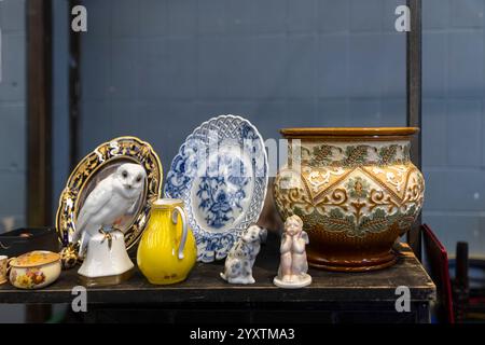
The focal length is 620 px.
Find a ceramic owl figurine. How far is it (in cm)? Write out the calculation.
Position in the image: (106, 223)
Edge pixels: (92, 284), (125, 163)
Apparent size = √((125 − 92)² + (284 − 163)²) = 125 px
Physical size ≈ 19.9 cm
Depth = focal length × physical size / apparent size = 620 × 19.9 / 125 = 98.7 cm
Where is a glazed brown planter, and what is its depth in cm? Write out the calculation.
Position in the image: (350, 193)
Edge pixels: (324, 128), (379, 267)
Apparent size = √((379 − 324)² + (267 − 128)²) = 149 px
Physical size ≈ 23.9 cm
Depth = focal length × physical size / apparent size = 620 × 23.9 / 149 = 99.4 cm
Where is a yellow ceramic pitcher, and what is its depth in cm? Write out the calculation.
Position in the image: (167, 244)
Edge pixels: (164, 284), (169, 198)
Apparent size = √((169 − 164)² + (284 − 198)²) = 86 px
Physical size ≈ 13.3 cm
Depth = focal length × physical size / apparent size = 620 × 13.3 / 86 = 95.9 cm
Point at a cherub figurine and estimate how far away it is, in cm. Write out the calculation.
Position in the image: (293, 256)
Edge pixels: (292, 288), (295, 215)
Apparent size = √((295 − 292)² + (288 − 215)²) = 73 px
Physical size ≈ 11.4 cm
Depth = focal length × physical size / apparent size = 620 × 11.4 / 73 = 96.8 cm
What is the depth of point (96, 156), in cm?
111.2
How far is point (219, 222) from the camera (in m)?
1.09
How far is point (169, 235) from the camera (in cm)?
96.5
